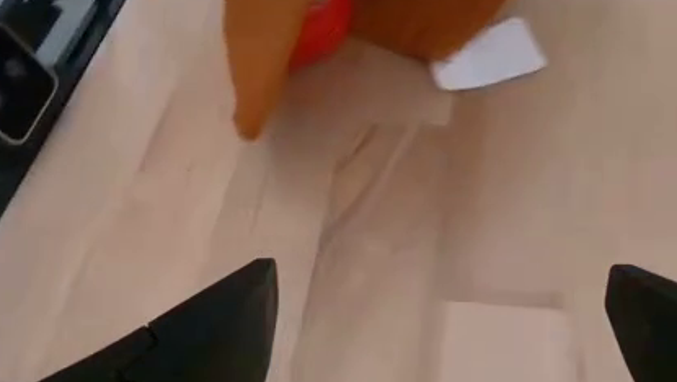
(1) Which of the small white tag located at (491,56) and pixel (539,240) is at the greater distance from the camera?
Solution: the small white tag located at (491,56)
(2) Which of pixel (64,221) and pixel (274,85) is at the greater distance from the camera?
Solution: pixel (64,221)
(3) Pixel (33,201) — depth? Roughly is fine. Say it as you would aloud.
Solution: twenty-five centimetres
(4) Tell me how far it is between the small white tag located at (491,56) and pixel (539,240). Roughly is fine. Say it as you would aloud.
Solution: nine centimetres
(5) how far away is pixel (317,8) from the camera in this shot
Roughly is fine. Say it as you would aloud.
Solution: twenty-three centimetres
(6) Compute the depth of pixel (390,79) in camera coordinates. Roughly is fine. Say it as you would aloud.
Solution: twenty-five centimetres
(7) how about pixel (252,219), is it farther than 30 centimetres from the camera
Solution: no
